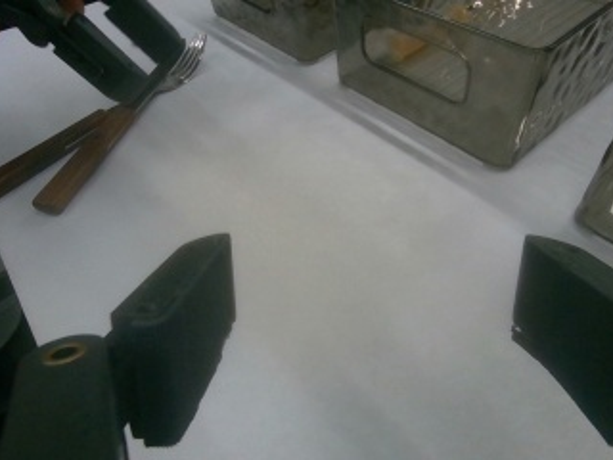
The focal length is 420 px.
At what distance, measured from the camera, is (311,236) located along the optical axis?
22.9cm

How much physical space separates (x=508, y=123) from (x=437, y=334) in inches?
4.73

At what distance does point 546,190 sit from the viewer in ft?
0.749

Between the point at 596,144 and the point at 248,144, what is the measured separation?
224mm

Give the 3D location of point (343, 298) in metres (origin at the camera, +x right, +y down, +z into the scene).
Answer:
(0.018, 0.033, 0.203)

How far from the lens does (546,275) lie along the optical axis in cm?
8.4

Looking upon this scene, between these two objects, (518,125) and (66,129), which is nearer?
(518,125)

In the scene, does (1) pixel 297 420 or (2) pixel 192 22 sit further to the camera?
(2) pixel 192 22

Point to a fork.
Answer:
(171,81)

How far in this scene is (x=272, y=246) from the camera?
0.748ft

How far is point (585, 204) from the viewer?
0.660 ft

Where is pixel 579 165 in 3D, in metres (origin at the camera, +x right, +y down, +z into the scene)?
(0.163, -0.038, 0.237)

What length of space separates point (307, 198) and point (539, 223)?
0.129 metres

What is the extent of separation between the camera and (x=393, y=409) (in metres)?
0.167

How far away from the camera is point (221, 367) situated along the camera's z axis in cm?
18.9

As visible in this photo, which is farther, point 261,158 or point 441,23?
point 261,158

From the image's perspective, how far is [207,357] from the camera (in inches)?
3.31

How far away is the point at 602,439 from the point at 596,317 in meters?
0.118
